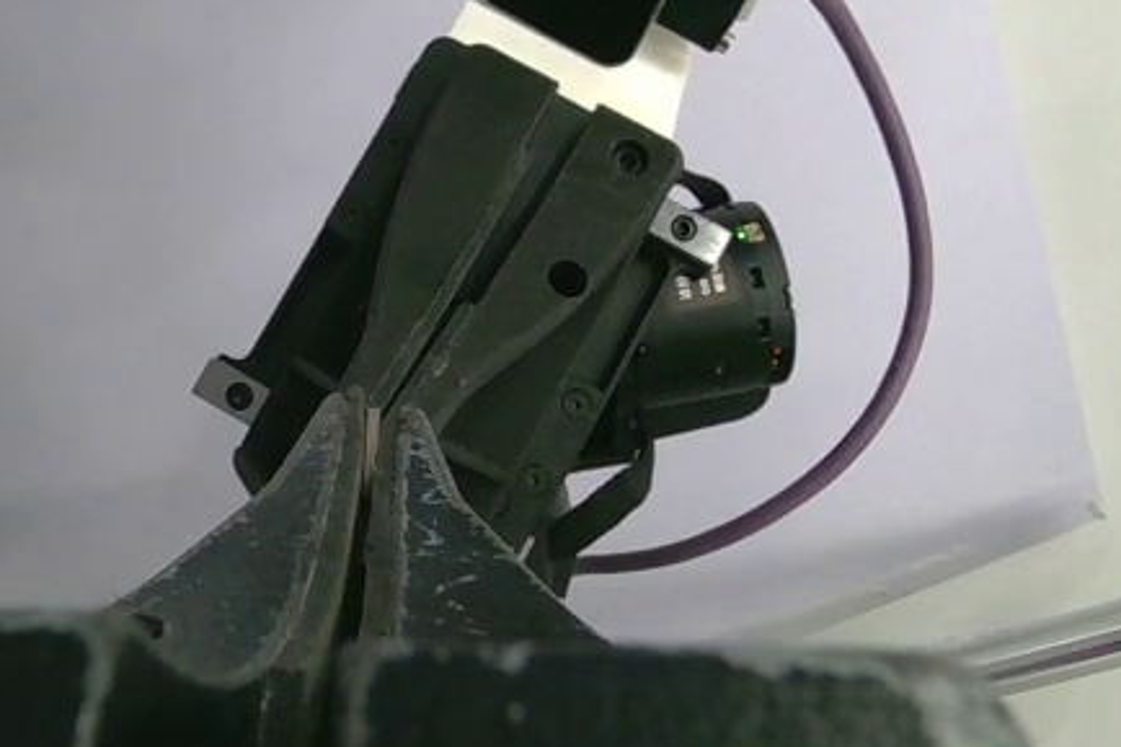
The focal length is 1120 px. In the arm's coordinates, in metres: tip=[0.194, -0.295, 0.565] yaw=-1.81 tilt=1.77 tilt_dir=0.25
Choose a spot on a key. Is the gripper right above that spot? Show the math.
Key: at (370, 425)
Where the gripper would land: left of the picture
Offset right in the picture ≈ -0.006 m (measured in the arm's xy plane; from this camera angle, the point appears right of the landing spot)
Offset up in the picture ≈ -0.013 m
Picture right, in the arm's axes = (cos(yaw), sin(yaw)) = (cos(-1.81), sin(-1.81)) = (-0.237, -0.972)
Picture up, in the arm's axes = (-sin(yaw), cos(yaw)) = (0.972, -0.237)
Move = offset right · picture right + offset up · picture up = -0.006 · (-0.237, -0.972) + (-0.013) · (0.972, -0.237) = (-0.011, 0.009) m
Goal = tip + move = (0.194, -0.295) + (-0.011, 0.009) = (0.183, -0.286) m
Distance to move = √((-0.011)² + 0.009²) = 0.014 m
Lined up (within 0.02 m)? 0.014 < 0.02, so yes
